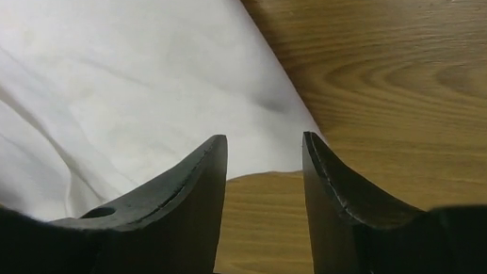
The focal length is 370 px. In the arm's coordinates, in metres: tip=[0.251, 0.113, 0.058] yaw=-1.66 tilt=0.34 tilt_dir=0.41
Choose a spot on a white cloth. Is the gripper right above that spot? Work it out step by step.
White cloth: at (121, 54)
Spot straight below the gripper: (276, 99)
Offset right in the image ≈ -0.068 m
Offset up in the image ≈ 0.023 m
Image right, in the arm's axes = (cos(yaw), sin(yaw)) = (cos(-1.66), sin(-1.66)) = (-0.089, -0.996)
Image up, in the arm's axes = (-sin(yaw), cos(yaw)) = (0.996, -0.089)
Move = offset right × image right + offset up × image up = -0.068 × (-0.089, -0.996) + 0.023 × (0.996, -0.089) = (0.029, 0.066) m
Goal = tip + move = (0.251, 0.113) + (0.029, 0.066) = (0.280, 0.179) m
Distance to move = √(0.029² + 0.066²) = 0.072 m
Lined up (within 0.02 m)? 0.072 ≥ 0.02, so no
